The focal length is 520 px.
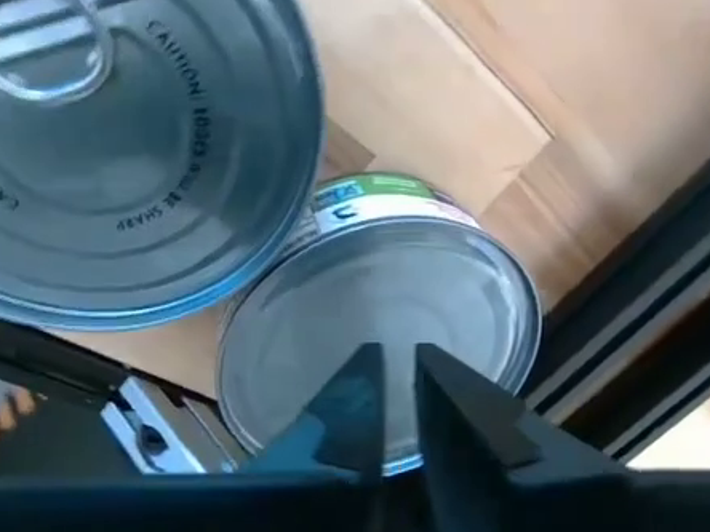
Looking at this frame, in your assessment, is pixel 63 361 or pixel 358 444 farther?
pixel 63 361

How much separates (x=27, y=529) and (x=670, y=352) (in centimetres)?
20.6

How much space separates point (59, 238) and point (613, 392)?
0.617 ft

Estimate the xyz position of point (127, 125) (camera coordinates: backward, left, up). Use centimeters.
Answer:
(-9.6, 4.2, 2.6)

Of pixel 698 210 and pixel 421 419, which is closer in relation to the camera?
pixel 421 419

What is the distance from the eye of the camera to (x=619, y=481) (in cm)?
3.8

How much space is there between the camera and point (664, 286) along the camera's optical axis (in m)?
0.164

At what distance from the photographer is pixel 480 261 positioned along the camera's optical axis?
4.92 inches

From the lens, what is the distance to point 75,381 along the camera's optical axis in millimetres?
152

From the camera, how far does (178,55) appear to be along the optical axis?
0.092 metres

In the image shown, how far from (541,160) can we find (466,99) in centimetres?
3.1

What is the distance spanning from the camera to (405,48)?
0.127m

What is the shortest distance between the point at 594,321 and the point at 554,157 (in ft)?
0.192

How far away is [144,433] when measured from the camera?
154mm

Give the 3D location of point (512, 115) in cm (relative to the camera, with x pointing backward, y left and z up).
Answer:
(-14.2, -4.3, 4.1)

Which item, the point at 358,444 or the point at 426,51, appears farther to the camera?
the point at 426,51

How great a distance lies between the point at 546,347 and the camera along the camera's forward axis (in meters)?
0.180

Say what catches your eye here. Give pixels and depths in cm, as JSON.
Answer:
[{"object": "silver tin", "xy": [379, 291], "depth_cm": 12.2}]
